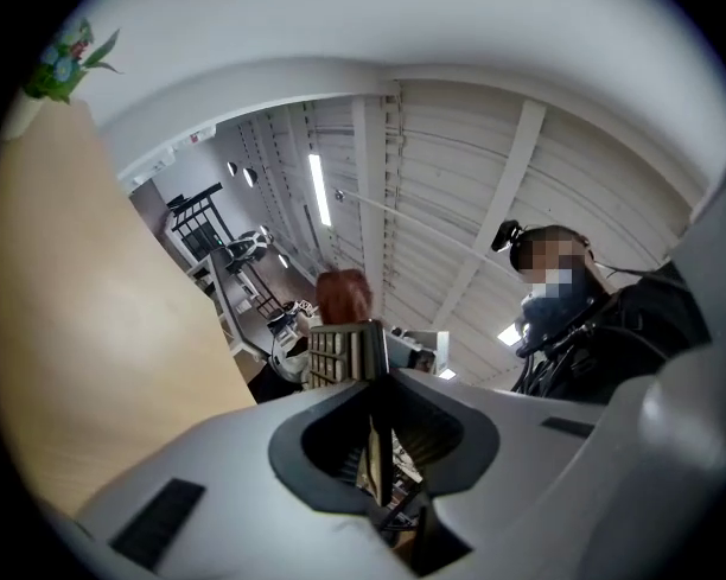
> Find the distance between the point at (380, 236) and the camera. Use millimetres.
2898
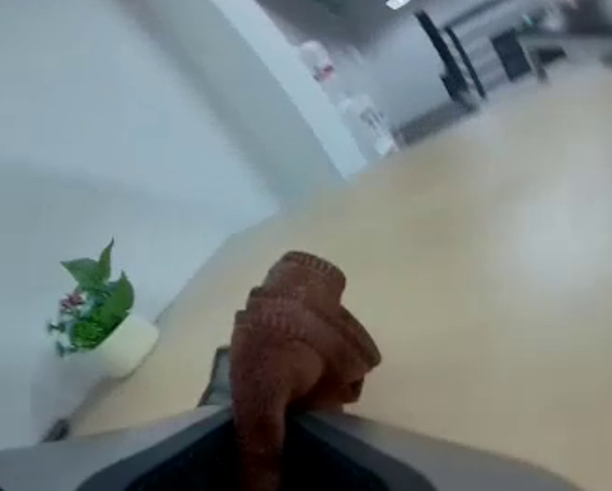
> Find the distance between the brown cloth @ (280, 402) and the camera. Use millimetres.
86
